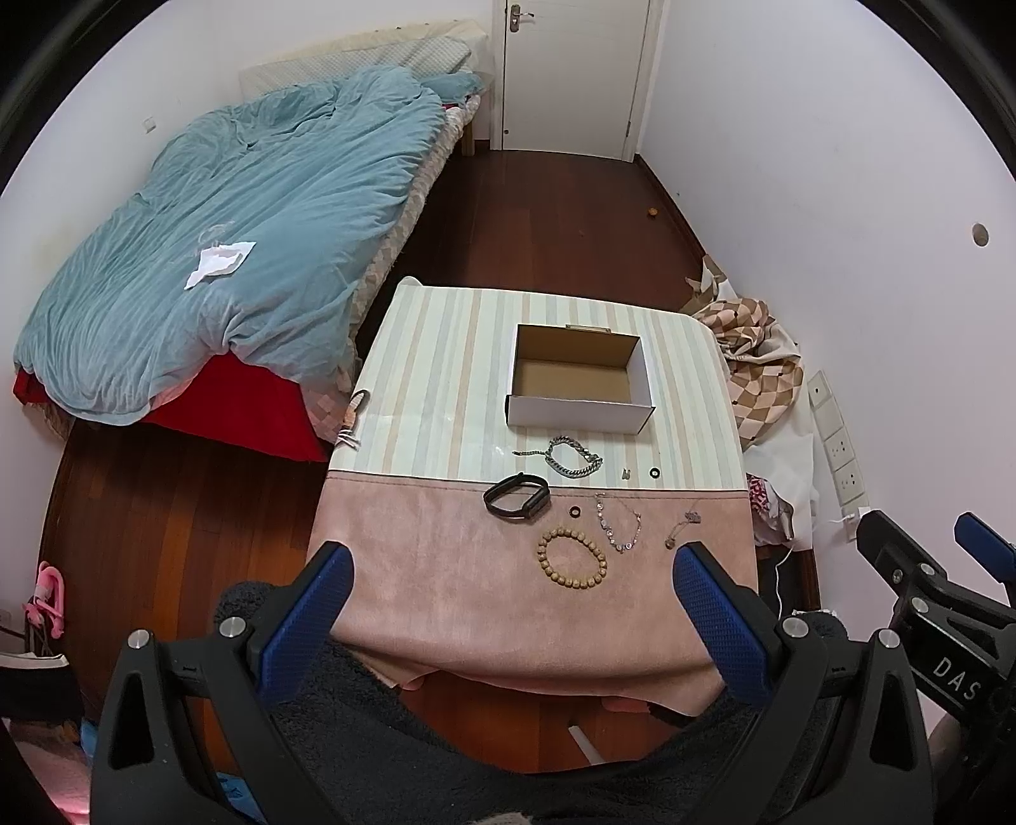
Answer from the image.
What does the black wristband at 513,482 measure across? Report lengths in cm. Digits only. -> 7.6
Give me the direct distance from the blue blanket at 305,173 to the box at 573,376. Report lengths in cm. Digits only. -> 78.7
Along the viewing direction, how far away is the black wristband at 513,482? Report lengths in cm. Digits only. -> 46.0
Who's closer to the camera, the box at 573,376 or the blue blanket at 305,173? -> box
